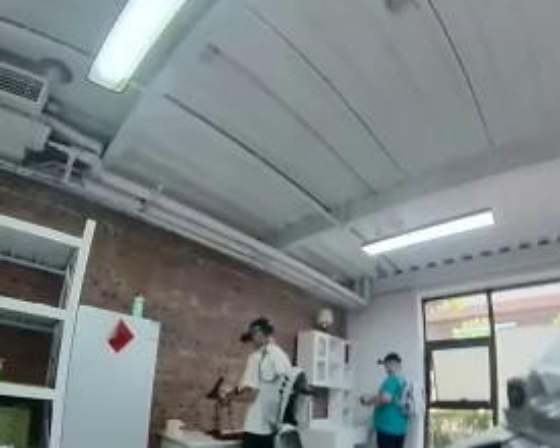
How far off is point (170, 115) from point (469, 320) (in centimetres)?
435.0

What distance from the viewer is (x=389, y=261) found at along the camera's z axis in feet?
13.977

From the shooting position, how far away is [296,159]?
105.89 inches

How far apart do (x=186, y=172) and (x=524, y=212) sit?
3.422 meters

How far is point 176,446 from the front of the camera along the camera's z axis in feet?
5.792

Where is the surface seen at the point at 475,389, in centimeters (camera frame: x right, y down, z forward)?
(276.9, 204.2, 344.4)

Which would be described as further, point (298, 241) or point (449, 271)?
point (449, 271)

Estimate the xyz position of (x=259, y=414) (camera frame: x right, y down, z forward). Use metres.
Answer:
(-0.145, 1.500, 2.119)

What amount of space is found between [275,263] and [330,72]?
2.046m

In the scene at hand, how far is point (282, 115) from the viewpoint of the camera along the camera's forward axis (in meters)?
2.296

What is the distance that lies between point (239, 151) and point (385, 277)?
315.9 cm

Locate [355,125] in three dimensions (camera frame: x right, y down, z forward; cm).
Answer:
(54.3, -73.4, 234.8)

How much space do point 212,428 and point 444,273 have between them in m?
3.670

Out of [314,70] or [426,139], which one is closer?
[314,70]

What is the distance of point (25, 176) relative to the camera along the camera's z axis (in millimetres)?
2027

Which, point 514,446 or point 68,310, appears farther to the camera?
point 68,310

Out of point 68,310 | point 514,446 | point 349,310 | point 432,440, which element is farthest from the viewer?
point 349,310

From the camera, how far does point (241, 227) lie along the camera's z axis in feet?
11.786

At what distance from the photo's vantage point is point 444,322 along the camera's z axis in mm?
4108

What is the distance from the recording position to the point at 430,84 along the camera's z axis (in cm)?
199.0

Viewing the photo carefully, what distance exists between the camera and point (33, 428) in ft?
4.136

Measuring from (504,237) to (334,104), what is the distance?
9.093 feet

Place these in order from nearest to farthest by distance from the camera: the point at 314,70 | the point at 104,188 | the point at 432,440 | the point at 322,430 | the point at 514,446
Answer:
the point at 514,446 → the point at 314,70 → the point at 104,188 → the point at 322,430 → the point at 432,440
